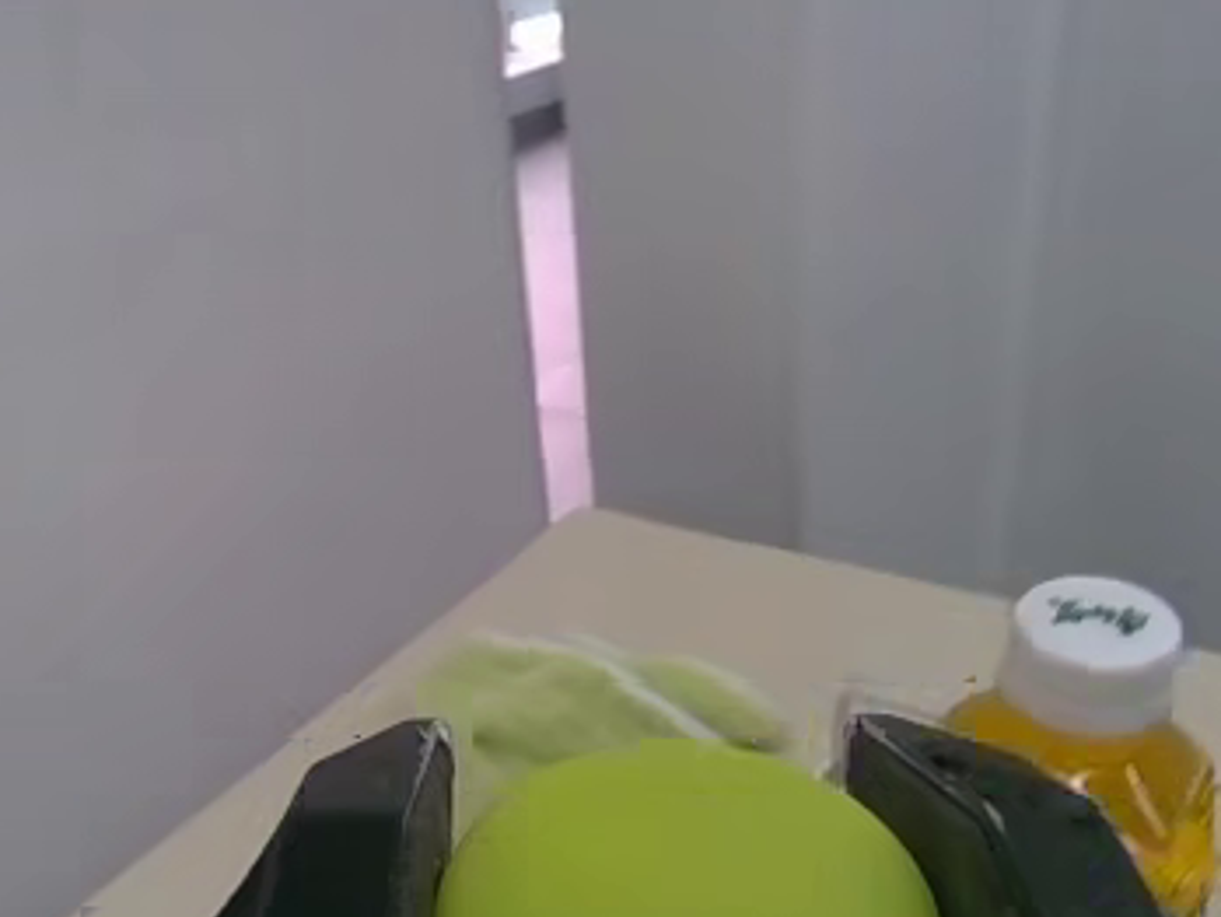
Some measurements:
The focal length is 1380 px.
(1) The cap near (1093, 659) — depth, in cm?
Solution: 24.3 cm.
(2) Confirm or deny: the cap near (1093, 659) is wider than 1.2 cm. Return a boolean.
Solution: True
